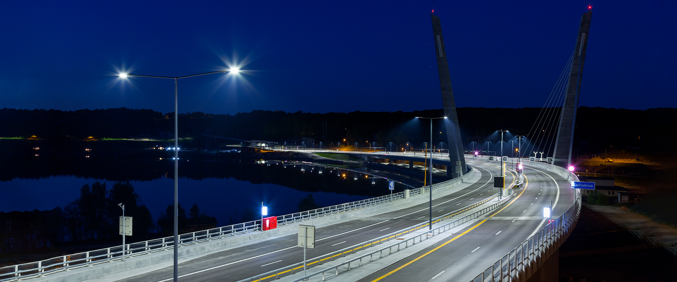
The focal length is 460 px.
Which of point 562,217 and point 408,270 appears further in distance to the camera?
point 562,217

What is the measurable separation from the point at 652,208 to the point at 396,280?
72276mm

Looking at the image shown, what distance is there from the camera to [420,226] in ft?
116

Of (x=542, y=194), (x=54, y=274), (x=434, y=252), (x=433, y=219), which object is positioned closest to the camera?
(x=54, y=274)

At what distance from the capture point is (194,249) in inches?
1030

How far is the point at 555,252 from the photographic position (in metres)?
34.3

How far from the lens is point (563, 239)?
3409cm

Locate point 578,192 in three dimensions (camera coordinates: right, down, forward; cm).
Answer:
(2968, 635, 5669)

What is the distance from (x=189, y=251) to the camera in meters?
25.9

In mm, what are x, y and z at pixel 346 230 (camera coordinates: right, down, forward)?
(634, 7120, 36656)

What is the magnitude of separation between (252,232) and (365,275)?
505 inches

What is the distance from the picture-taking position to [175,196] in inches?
706

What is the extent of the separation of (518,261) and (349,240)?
1251 cm

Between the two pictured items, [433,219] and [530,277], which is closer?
[530,277]

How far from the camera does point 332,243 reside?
31141 mm

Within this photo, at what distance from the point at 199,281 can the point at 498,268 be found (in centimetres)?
1340

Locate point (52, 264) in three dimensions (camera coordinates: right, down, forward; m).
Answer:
(-11.64, 5.04, 18.62)

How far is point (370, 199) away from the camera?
5169cm

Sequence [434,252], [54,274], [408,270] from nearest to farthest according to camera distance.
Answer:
[54,274]
[408,270]
[434,252]

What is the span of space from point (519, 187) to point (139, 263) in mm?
60099

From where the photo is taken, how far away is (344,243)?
30.9 metres

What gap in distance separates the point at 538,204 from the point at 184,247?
132 ft

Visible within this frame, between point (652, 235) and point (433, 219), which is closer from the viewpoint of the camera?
point (433, 219)
